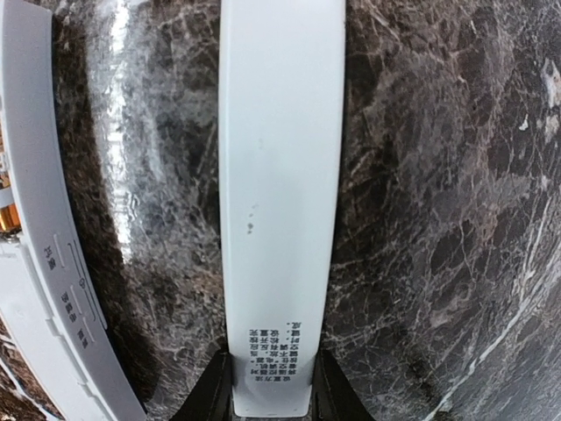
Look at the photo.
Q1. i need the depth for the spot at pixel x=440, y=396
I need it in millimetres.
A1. 113 millimetres

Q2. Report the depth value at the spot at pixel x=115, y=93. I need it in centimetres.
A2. 7 centimetres

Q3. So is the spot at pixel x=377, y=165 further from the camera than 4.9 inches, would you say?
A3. no

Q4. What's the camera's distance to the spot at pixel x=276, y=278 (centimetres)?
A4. 8 centimetres

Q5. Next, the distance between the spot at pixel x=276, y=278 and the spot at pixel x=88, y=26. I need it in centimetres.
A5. 8 centimetres

